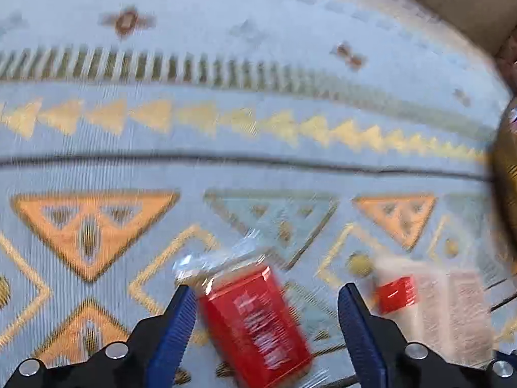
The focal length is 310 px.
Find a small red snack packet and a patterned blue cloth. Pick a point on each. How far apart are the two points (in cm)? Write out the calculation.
Small red snack packet: pixel (257, 335), depth ≈ 13.1 cm
Patterned blue cloth: pixel (112, 132), depth ≈ 14.9 cm
Gap across the image ≈ 12.5 cm
Depth gap = 14.9 - 13.1 = 1.8 cm
Straight-line distance = √(gap across the image² + depth gap²) = √(12.5² + 1.8²) = 12.6 cm
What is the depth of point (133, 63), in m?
0.172
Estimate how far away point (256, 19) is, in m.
0.235
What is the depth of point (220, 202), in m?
0.160
